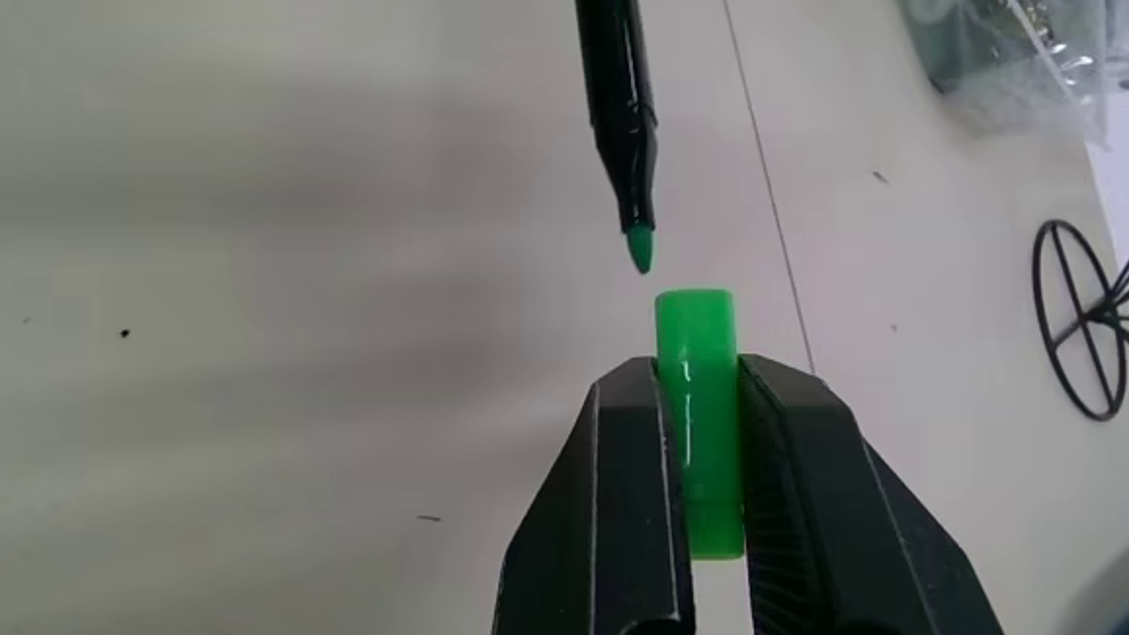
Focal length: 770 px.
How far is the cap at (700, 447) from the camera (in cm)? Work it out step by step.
True size ~ 3.2 cm
Endpoints: (694, 289), (705, 560)
Size in the image = sqrt((705 - 694)**2 + (560 - 289)**2) = 271 px
Distance = focal length * true size / size in the image = 770 * 3.2 / 271 = 9.1 cm
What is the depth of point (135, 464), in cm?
15.0
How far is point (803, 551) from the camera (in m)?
0.064
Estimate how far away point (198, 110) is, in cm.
17.3
